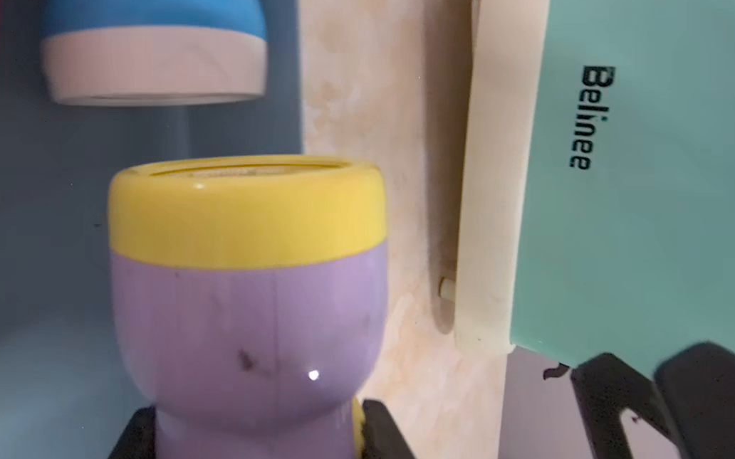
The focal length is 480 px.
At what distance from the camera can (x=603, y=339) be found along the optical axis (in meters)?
0.274

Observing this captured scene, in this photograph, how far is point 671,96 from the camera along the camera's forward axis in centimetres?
22.8

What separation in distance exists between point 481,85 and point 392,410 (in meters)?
0.166

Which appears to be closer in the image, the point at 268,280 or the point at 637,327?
the point at 268,280

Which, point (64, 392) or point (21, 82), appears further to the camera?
point (64, 392)

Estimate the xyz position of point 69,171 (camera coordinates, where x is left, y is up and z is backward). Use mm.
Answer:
(75, 13, -107)

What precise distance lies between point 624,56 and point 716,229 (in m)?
0.075

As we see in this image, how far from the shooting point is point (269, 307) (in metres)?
0.066

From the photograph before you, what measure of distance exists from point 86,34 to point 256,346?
6.6 centimetres

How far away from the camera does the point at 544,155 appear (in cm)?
25.3

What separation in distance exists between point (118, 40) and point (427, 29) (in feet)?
0.620

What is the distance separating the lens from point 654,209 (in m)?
0.243

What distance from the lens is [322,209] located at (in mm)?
68

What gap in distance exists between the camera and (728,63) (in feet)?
0.714

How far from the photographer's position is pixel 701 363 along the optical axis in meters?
0.136

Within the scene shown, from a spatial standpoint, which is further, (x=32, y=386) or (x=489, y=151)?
(x=489, y=151)

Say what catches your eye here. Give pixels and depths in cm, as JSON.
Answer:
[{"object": "lilac flashlight", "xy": [250, 304], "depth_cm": 6.5}, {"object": "toaster", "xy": [716, 54], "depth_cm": 21.8}]

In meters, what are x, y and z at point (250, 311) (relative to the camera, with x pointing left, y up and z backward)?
(0.016, -0.010, -0.065)
